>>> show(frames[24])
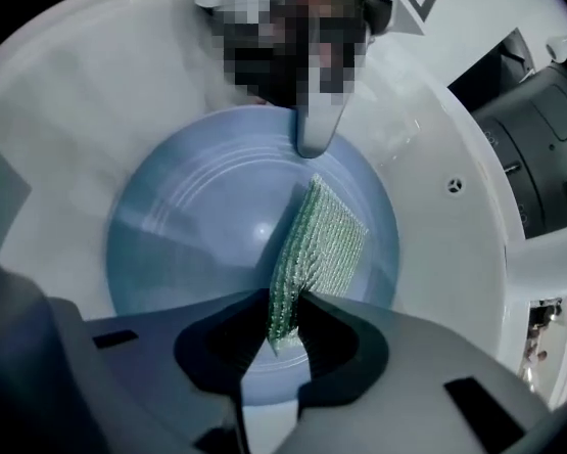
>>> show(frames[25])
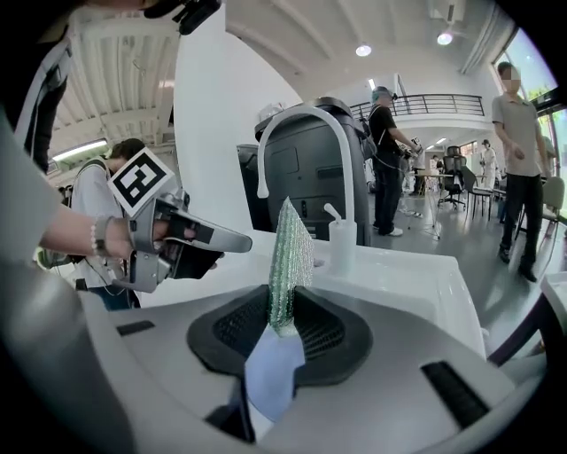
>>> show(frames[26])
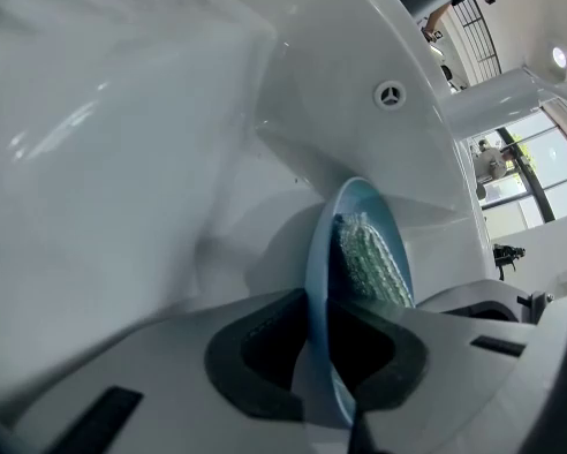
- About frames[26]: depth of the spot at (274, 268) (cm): 15
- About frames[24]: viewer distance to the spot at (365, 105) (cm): 15
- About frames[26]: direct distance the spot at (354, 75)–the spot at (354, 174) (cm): 11
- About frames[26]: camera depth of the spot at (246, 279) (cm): 14
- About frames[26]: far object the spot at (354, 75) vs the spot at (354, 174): spot at (354, 174)
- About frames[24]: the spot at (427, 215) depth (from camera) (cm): 14
